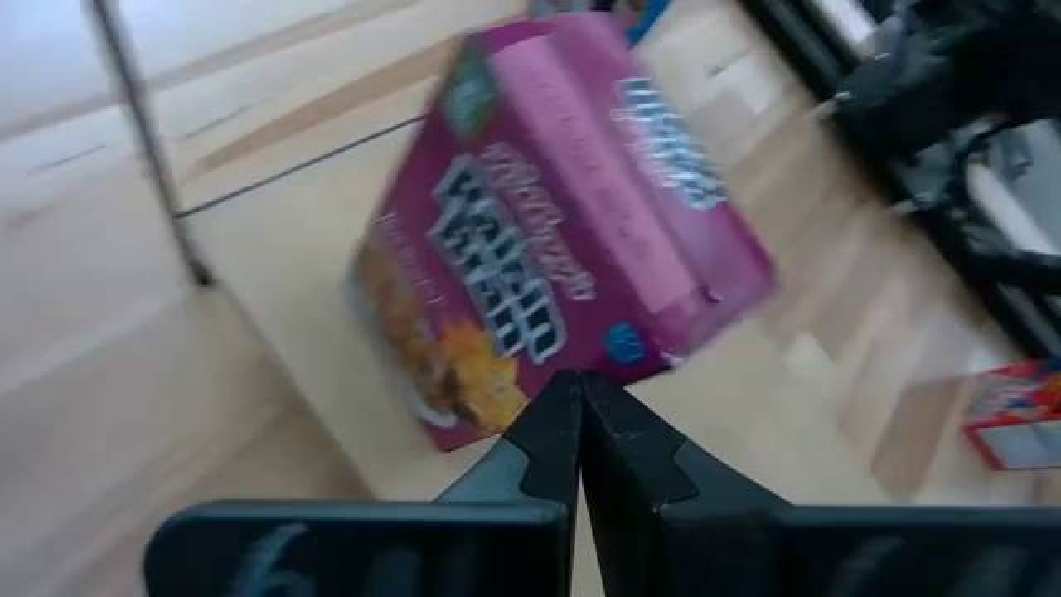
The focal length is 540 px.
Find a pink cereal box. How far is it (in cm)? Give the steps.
Location: (561, 254)
Edge pixels: (441, 88), (617, 377)
Size in the image = sqrt((617 - 441)**2 + (377 - 88)**2) = 338 px
Actual size ~ 7.1 cm
Distance from the camera = focal length * actual size / size in the image = 540 * 7.1 / 338 = 11.3 cm
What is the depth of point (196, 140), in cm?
24.0
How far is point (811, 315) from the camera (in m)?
0.37
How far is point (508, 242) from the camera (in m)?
0.12
